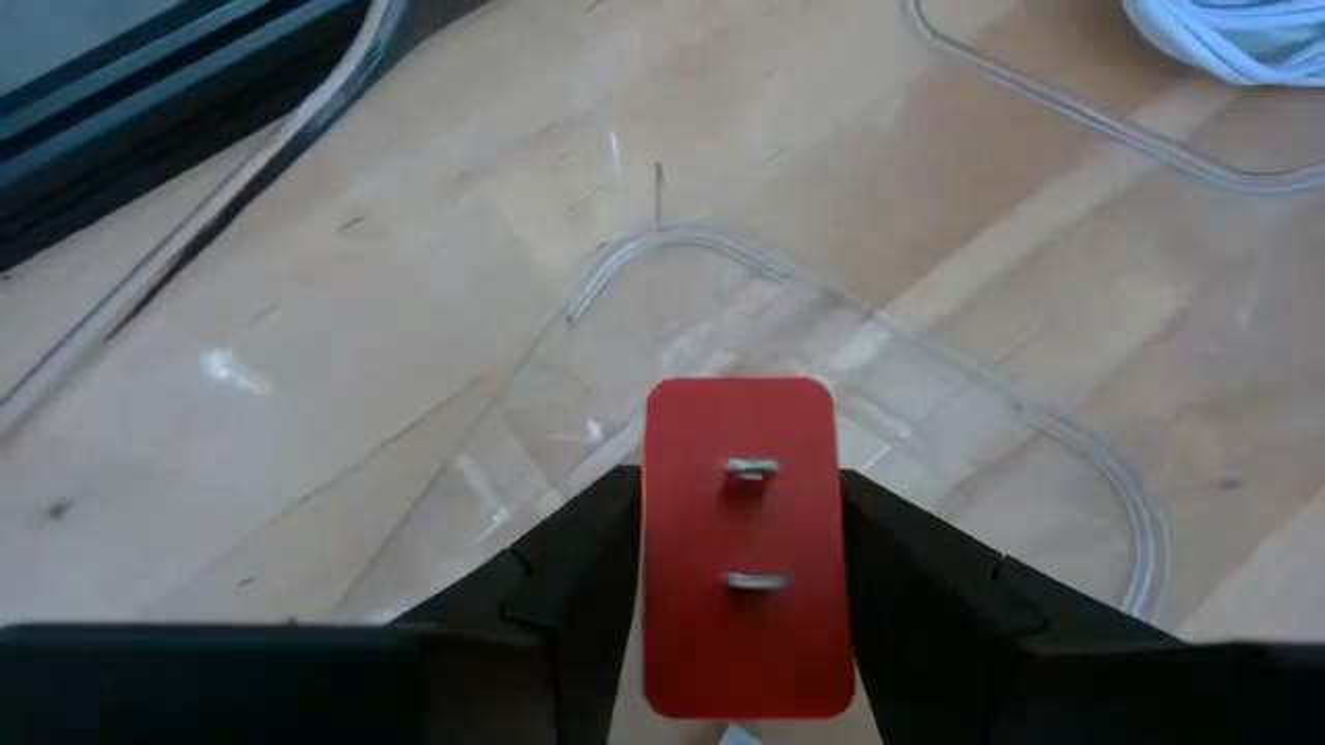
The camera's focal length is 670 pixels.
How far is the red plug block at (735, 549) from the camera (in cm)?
8.9
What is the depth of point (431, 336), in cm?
16.4
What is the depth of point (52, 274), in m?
0.170
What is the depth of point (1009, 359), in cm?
16.0
